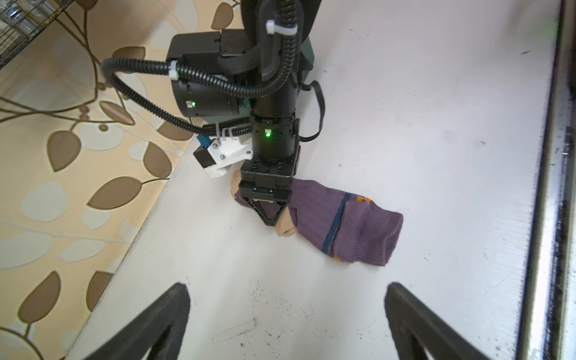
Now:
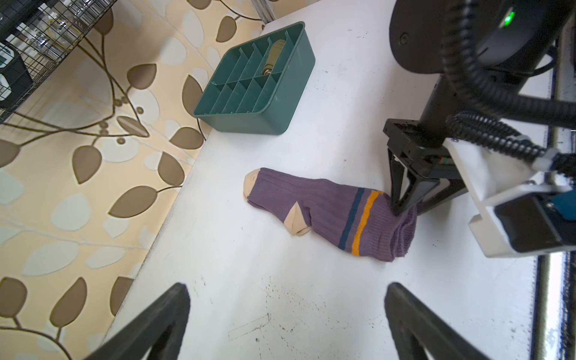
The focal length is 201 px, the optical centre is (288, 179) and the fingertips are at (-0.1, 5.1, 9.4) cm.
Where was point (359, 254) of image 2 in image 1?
[343, 260]
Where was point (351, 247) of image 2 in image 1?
[334, 252]
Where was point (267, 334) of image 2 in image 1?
[252, 340]
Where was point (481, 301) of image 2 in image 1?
[468, 317]
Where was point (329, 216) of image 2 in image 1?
[314, 219]
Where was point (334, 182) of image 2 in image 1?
[322, 185]
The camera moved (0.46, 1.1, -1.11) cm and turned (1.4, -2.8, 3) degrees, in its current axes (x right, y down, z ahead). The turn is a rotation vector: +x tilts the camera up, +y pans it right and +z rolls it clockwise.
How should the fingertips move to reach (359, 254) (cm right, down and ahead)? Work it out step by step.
Match in image 1: (343, 260)
Lens distortion: small, but non-square pixels can throw off triangulation
Depth by eye ~ 26.7 cm
Right of the camera ~ 9.5 cm
Down from the camera ~ 9.3 cm
From the fingertips = (right, down, depth) - fingertips = (9.5, 9.3, 26.7) - (-0.1, 5.1, 9.4) = (9.6, 4.2, 17.3) cm
Between the fingers? no
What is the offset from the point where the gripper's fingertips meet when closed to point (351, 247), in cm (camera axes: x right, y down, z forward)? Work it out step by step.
Match in image 1: (334, 252)
Lens distortion: small
Without the rotation = (334, 252) rotated by (-1.4, 2.8, -3) degrees = (349, 256)
Shift in y = 256 - 247 = 9 px, too small to triangulate
Depth by eye ~ 27.4 cm
Right of the camera ~ 8.6 cm
Down from the camera ~ 8.6 cm
From the fingertips = (right, down, depth) - fingertips = (8.6, 8.6, 27.4) - (-0.1, 5.1, 9.4) = (8.7, 3.5, 18.0) cm
Between the fingers? no
